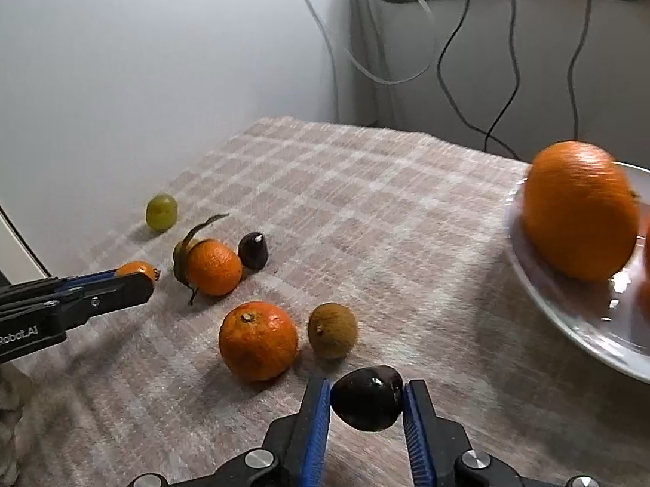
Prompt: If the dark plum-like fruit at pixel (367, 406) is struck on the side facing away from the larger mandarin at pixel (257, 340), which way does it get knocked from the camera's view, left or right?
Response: left

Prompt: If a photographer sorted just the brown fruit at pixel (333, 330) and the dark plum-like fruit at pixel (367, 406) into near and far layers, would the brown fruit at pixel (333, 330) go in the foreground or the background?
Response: the background

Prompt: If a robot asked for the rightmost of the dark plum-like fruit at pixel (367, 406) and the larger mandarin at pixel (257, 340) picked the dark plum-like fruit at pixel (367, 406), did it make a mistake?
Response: no

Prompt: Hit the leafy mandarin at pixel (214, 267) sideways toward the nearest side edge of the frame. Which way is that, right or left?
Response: left

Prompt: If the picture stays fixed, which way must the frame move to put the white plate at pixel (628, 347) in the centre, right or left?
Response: right

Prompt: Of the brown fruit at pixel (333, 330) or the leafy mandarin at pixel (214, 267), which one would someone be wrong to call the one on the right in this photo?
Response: the leafy mandarin

